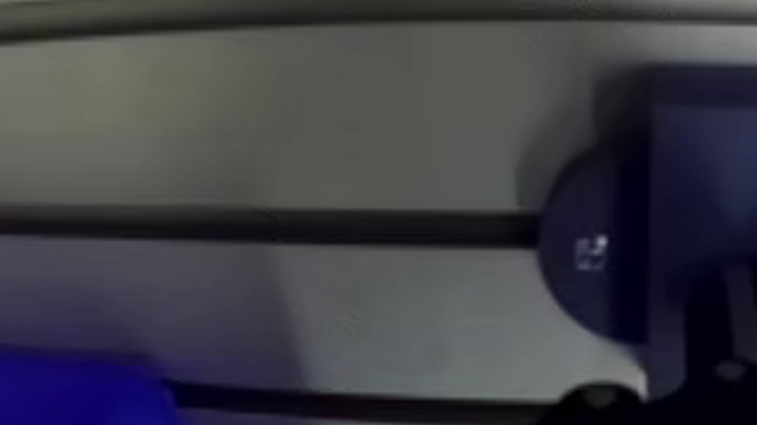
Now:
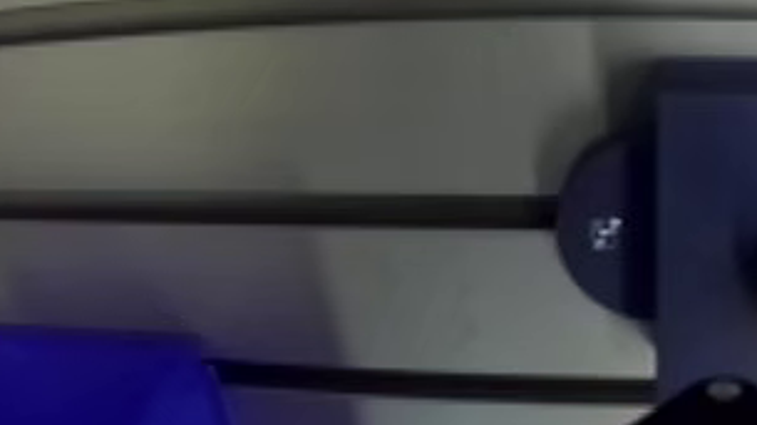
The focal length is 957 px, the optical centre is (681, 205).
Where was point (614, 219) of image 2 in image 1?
[601, 238]
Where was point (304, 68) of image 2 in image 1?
[264, 73]
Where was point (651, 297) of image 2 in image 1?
[642, 320]
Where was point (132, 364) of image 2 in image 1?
[85, 387]
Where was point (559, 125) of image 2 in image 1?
[540, 136]
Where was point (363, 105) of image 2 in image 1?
[328, 113]
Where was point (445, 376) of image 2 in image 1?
[416, 400]
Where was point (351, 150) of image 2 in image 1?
[315, 161]
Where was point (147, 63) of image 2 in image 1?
[97, 66]
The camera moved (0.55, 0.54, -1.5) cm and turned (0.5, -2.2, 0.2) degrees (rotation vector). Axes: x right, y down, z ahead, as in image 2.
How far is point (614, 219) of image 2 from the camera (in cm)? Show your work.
In image 1: (601, 238)
Lens distortion: small
With the camera's turn undone = (601, 238) rotated by (-0.5, 2.2, -0.2) degrees = (638, 246)
Disparity in y = 246 - 219 = 27 px
Pixels from centre = 246 - 205 = 41 px
Depth = (focal length * move down - pixels from centre * move ahead) / disparity = (957 * 0.54 - 41 * (-1.5)) / 27 = (516.78 - (-61.5)) / 27 = 578.28 / 27 = 21.4 cm
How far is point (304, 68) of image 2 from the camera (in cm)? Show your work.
In image 1: (264, 73)
Lens distortion: too large to triangulate
Depth: about 20.1 cm
